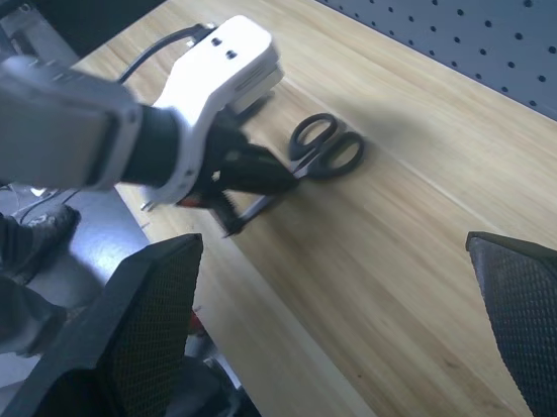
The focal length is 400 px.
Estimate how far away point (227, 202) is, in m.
0.280
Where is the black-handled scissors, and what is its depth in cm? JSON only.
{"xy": [313, 158], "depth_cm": 33.2}
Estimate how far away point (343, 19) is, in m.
0.419
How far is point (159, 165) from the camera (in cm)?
23.1
